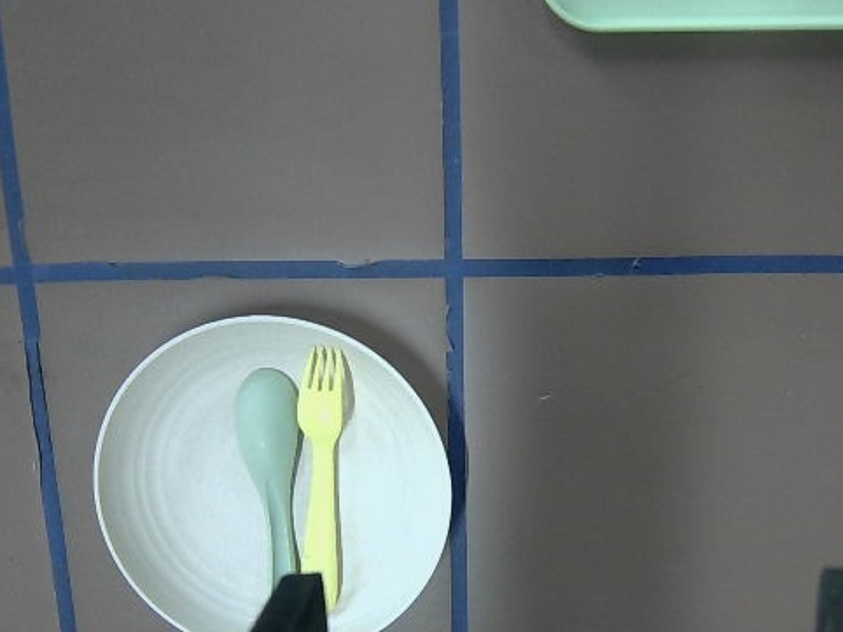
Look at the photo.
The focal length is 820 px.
- Gust hitting the plate near column 179, row 512 on its outward-facing side: would it move left or right in the photo?
- Right.
- Which side of centre would the plate near column 179, row 512 appear on in a copy of this photo wrongly mirrored left-to-right once, left or right?
- Right.
